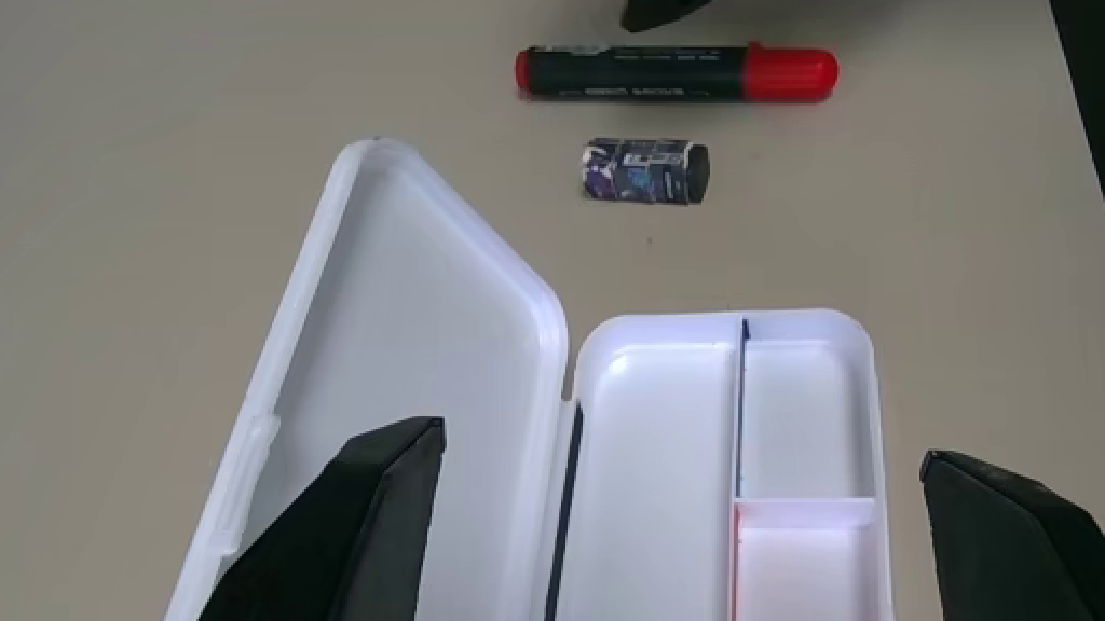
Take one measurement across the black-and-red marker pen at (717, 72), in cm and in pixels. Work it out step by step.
True size ~ 12.3 cm
Edge pixels: (516, 72), (838, 72)
Size in pixels = 838 - 516 = 322 px
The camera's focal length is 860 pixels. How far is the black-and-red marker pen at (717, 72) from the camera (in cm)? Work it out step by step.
Distance = focal length * true size / size in pixels = 860 * 12.3 / 322 = 32.9 cm
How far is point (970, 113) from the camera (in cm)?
29.1
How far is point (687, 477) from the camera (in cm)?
23.8
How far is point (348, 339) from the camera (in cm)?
19.1
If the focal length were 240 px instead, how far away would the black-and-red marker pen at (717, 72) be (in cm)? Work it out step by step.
Distance = focal length * true size / size in pixels = 240 * 12.3 / 322 = 9.2 cm
